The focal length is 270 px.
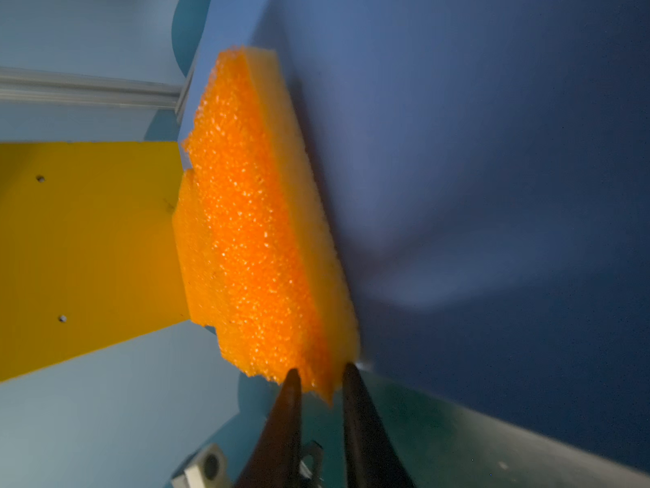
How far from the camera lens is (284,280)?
0.095 meters

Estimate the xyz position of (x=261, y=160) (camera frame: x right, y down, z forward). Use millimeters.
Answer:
(-22, -27, 91)

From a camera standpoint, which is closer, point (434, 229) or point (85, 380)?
point (434, 229)

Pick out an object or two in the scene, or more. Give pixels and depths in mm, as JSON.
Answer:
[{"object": "end orange sponge", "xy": [254, 236], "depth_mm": 104}]

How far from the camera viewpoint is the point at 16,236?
24.2 centimetres

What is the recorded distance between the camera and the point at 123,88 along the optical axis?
47.9 cm

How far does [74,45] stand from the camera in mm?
364

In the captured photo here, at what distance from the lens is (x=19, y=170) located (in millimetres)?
246

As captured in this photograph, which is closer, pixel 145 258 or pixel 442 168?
pixel 442 168

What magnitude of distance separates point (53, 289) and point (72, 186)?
0.096 metres

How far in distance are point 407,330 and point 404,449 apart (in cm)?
30.2

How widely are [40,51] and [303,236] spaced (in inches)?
21.61

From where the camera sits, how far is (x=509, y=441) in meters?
0.218

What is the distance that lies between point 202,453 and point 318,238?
1.018 feet

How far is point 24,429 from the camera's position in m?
0.465

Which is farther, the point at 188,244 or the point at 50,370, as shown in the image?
the point at 50,370

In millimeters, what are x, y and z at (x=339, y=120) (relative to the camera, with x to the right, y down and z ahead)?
(4, -38, 86)

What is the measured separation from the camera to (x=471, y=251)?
0.064 meters
